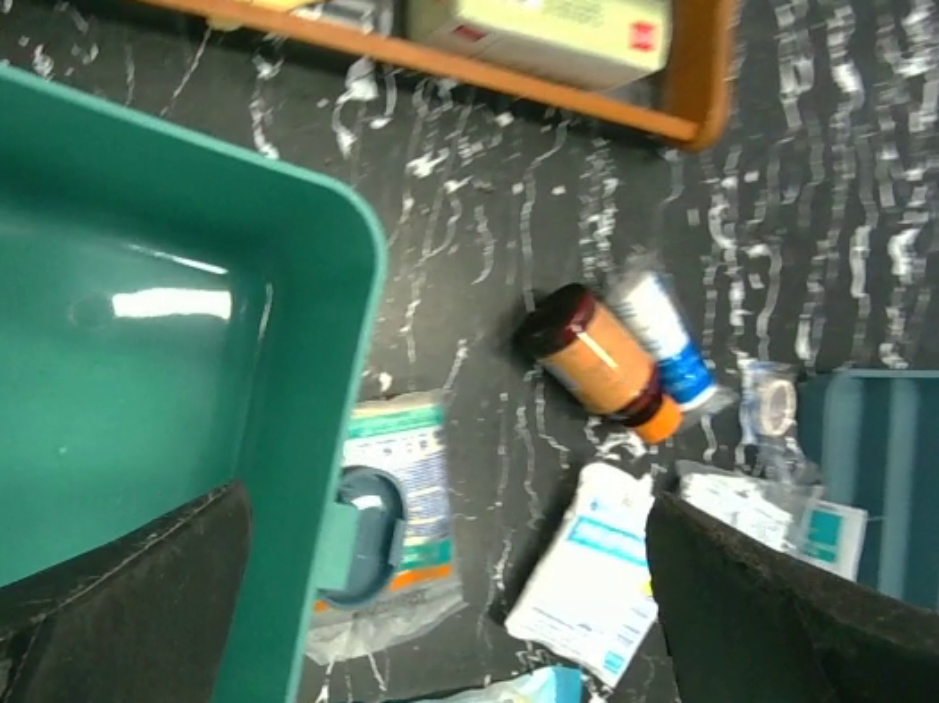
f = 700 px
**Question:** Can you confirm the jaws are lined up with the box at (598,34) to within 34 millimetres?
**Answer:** nope

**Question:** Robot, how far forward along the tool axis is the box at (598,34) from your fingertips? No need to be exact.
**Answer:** 258 millimetres

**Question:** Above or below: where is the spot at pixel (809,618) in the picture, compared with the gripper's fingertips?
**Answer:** below

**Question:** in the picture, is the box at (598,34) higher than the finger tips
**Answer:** yep

